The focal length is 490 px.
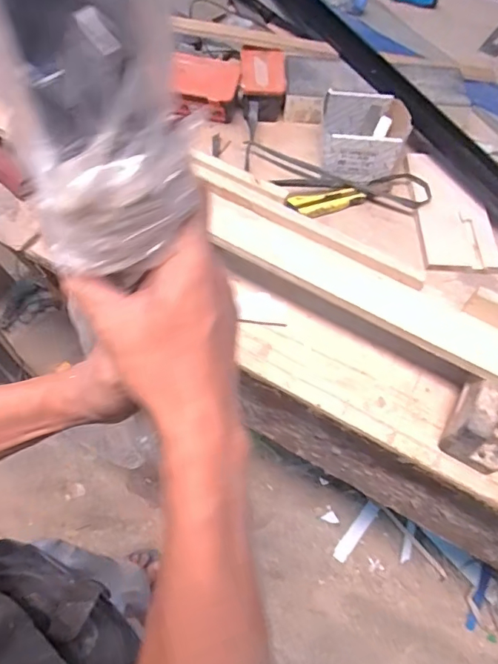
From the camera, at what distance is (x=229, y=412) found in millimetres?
280

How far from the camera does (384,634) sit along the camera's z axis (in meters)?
1.199

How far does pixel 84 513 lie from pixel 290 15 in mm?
1312

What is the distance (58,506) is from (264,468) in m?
0.562

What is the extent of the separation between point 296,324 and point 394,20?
2.687ft

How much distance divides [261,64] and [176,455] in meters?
0.836

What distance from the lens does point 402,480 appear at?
0.771 m

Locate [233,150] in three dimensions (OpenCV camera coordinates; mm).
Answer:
(-27, -325, 873)

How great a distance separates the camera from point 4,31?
0.191 m

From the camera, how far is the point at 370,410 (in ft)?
2.115

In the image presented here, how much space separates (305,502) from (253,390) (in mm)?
695

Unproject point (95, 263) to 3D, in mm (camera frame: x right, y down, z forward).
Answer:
(-79, -35, 251)

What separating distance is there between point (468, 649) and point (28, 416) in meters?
1.299

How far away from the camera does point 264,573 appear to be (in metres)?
1.258

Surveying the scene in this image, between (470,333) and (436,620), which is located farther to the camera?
(436,620)

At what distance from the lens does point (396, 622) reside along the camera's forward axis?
3.970 ft

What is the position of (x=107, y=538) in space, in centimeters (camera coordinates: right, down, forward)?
(-37.1, 53.9, 127.0)

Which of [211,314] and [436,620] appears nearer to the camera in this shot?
[211,314]

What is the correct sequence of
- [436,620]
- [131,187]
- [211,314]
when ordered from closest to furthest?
[131,187] < [211,314] < [436,620]

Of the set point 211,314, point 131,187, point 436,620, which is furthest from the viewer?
point 436,620

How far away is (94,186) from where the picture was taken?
0.214 metres

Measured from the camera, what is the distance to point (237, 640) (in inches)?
9.38

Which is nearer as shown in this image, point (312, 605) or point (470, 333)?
point (470, 333)
